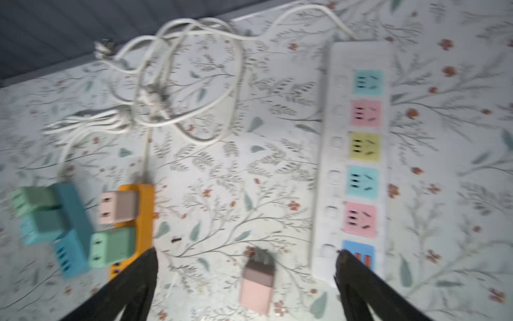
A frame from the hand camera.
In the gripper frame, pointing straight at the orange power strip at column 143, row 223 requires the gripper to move down.
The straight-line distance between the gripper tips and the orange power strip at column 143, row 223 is 25.4 centimeters.
